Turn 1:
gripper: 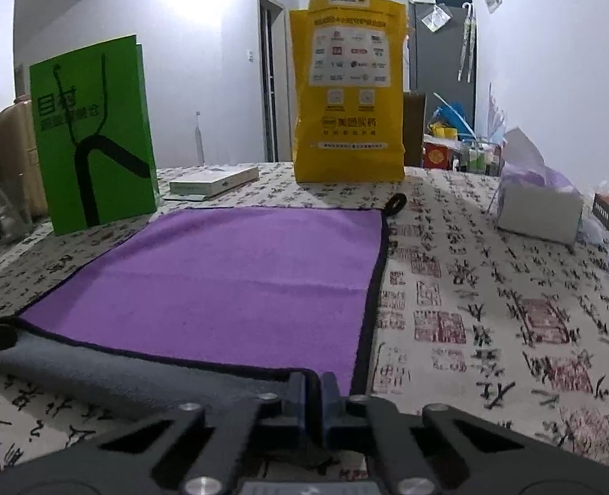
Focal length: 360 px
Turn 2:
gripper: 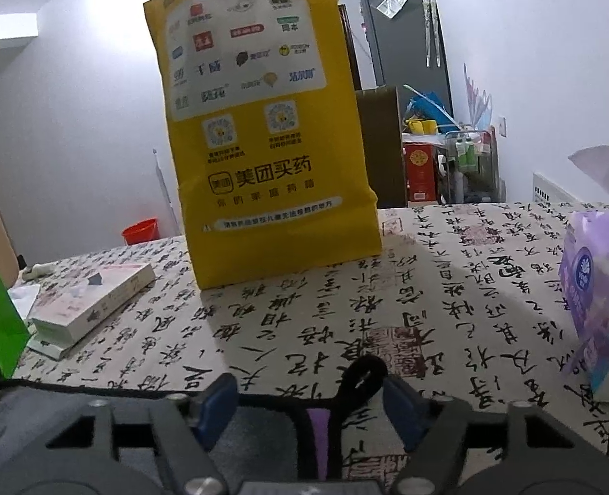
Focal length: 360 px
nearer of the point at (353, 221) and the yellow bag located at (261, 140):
The yellow bag located at (261, 140)
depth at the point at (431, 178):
1674 millimetres
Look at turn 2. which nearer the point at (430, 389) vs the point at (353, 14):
The point at (430, 389)
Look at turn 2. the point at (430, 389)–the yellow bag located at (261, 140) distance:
205 millimetres
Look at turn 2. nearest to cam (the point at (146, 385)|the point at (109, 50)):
The point at (146, 385)
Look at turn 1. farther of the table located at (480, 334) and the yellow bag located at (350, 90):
The yellow bag
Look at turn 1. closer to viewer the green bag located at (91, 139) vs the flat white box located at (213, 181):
The green bag
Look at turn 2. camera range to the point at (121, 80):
2344 millimetres
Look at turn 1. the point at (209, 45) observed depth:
2539 millimetres
